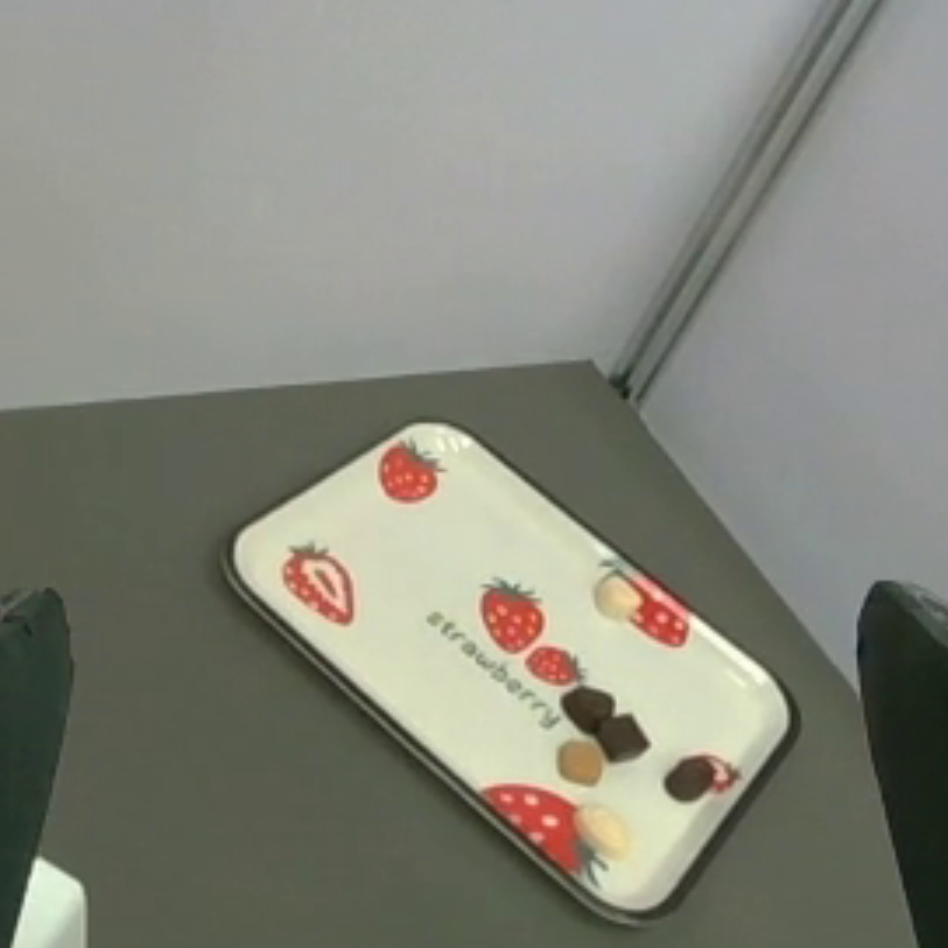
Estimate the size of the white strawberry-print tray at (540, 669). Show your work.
True size ≈ 35.2 cm
Edges: (304, 490), (725, 826)
Size in pixels = sqrt((725 - 304)^2 + (826 - 490)^2) = 539 px
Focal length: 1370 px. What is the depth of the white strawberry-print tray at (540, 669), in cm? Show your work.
Depth = focal length * true size / size in pixels = 1370 * 35.2 / 539 = 89.5 cm
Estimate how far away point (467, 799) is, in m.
0.80
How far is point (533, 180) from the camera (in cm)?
99.7
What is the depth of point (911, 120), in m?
0.98
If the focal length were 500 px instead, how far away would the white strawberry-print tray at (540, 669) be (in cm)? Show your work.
Depth = focal length * true size / size in pixels = 500 * 35.2 / 539 = 32.7 cm
